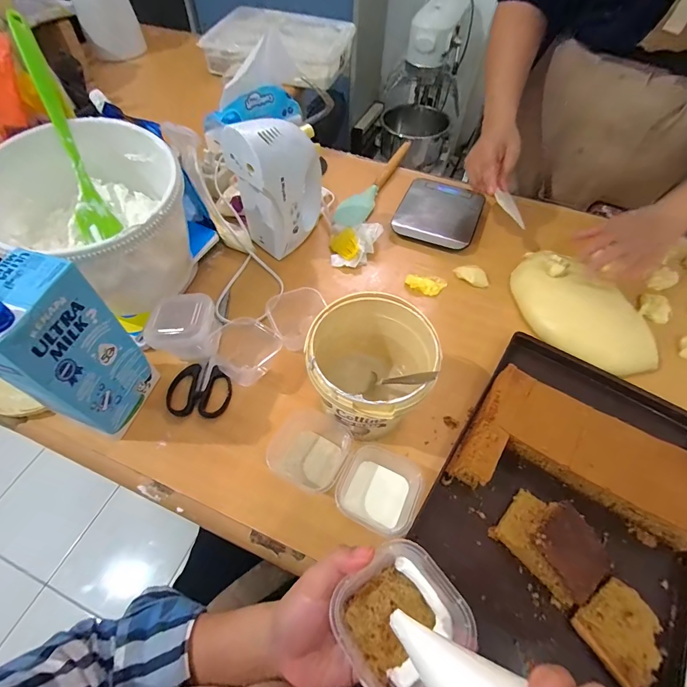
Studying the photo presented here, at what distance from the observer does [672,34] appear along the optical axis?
469 mm

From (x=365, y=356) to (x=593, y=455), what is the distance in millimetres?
268

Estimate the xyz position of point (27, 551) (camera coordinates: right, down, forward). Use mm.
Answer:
(-1436, 948, 1549)

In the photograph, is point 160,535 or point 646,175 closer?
point 646,175

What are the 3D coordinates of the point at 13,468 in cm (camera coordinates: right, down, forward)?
(-124.8, 47.6, 130.0)

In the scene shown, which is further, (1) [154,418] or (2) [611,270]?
(2) [611,270]

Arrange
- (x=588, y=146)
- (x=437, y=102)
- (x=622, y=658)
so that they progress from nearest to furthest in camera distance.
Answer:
(x=622, y=658)
(x=588, y=146)
(x=437, y=102)

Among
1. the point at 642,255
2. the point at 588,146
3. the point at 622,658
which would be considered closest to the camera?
the point at 622,658

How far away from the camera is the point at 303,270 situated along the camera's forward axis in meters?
0.578

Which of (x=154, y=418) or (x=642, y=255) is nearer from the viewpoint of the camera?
(x=154, y=418)

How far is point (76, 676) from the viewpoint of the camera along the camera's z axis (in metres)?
0.246

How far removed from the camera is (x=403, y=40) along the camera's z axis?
6.216 ft

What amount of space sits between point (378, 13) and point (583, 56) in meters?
1.825

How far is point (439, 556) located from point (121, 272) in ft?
1.470

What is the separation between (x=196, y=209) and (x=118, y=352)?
29.0cm

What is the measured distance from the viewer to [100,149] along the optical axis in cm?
44.0

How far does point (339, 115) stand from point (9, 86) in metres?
1.761

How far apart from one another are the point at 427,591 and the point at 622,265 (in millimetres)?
535

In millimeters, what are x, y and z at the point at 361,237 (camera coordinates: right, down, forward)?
(27, -169, 584)

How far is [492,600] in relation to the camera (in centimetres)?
33.3

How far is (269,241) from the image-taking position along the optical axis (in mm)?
567

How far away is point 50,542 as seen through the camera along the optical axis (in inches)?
63.25

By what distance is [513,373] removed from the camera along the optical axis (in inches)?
16.88
